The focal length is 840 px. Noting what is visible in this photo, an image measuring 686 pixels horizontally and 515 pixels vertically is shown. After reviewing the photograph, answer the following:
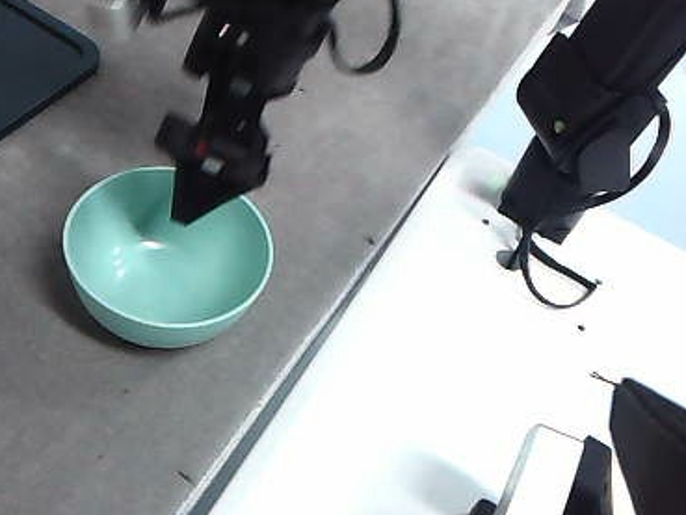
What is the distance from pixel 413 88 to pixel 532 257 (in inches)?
7.80

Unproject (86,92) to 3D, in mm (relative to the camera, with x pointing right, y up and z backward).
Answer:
(-193, 125, -622)

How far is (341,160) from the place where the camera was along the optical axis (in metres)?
0.651

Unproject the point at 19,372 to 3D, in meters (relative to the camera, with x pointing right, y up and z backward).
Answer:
(-0.180, -0.064, -0.467)

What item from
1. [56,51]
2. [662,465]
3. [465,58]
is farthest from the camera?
[465,58]

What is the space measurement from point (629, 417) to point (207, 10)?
0.372 meters

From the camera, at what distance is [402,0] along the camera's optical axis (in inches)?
32.38

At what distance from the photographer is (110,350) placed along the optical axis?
1.614 ft

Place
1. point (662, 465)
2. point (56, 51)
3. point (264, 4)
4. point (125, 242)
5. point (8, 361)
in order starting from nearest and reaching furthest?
point (662, 465) < point (264, 4) < point (8, 361) < point (125, 242) < point (56, 51)

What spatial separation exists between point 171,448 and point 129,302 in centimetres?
10.1

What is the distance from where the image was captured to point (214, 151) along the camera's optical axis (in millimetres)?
462

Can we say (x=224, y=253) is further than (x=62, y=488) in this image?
Yes

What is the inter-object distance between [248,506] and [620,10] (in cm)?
35.4

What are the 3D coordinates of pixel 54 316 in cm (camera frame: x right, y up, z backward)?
(-17.0, -3.5, -49.6)

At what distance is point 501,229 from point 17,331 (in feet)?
1.153

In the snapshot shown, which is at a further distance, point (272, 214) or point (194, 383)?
point (272, 214)

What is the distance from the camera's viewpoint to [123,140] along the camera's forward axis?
602 mm

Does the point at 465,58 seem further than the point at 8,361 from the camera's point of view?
Yes

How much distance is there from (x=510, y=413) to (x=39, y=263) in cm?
30.7

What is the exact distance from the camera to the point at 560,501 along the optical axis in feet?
1.213

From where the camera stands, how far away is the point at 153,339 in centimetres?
48.6

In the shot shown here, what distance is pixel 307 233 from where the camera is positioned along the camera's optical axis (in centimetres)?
59.5

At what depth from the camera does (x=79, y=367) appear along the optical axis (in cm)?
48.0
